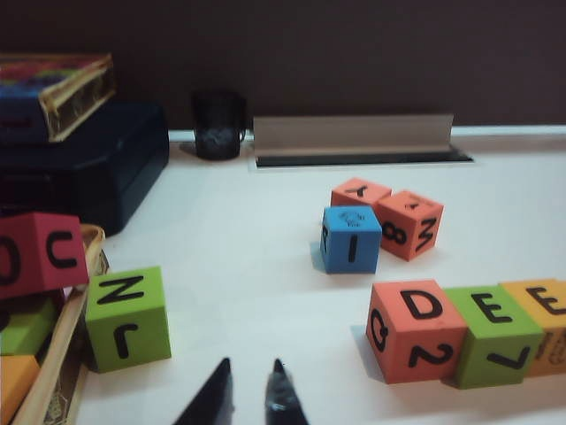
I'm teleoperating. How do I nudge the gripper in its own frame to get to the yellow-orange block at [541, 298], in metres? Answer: Right by 0.194 m, down by 0.121 m and forward by 0.169 m.
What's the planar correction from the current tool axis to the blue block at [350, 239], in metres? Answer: Right by 0.064 m and down by 0.128 m.
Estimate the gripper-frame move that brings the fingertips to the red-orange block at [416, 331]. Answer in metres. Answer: Right by 0.091 m, down by 0.119 m and forward by 0.132 m.
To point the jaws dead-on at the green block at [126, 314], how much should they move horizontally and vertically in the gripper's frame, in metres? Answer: Left by 0.103 m and down by 0.114 m.
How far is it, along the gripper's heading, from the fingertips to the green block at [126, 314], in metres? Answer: 0.141 m.
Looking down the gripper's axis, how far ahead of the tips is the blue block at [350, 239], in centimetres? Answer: 25.9 cm.
